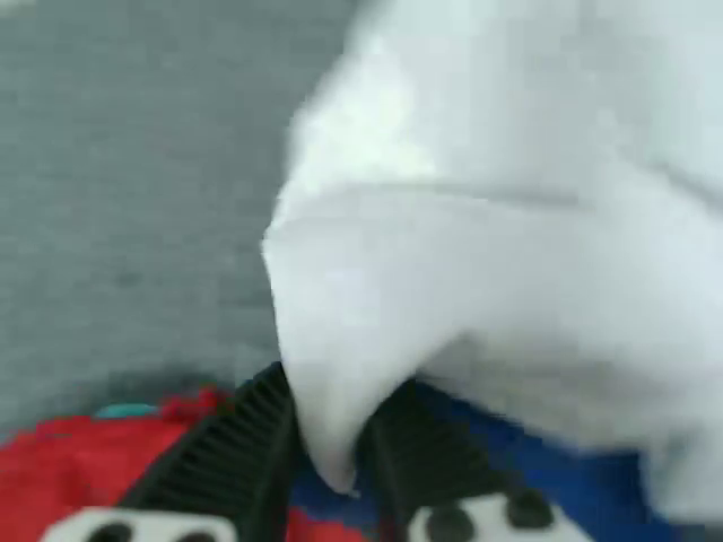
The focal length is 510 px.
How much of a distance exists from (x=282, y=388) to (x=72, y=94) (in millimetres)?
257

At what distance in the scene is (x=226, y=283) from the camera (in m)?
0.252

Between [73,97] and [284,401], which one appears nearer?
[284,401]

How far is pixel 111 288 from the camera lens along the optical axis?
26.3cm

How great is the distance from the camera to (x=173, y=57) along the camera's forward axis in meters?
0.280

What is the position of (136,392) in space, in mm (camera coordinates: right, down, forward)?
(-109, 59, 250)

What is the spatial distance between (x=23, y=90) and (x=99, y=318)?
0.482 feet

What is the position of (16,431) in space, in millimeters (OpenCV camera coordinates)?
(-173, 81, 257)

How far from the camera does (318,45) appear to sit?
0.266 m

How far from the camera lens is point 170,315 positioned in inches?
10.03

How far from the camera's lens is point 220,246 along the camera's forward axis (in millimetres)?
256

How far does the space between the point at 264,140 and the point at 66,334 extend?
143 mm

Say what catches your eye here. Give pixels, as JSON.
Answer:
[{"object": "white shirt", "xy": [508, 283]}]

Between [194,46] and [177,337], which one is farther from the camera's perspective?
[194,46]

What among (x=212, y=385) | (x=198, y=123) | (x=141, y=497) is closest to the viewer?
(x=141, y=497)

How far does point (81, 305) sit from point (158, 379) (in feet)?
0.198

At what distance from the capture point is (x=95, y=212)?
0.894ft

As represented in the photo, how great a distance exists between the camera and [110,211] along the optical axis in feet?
0.889
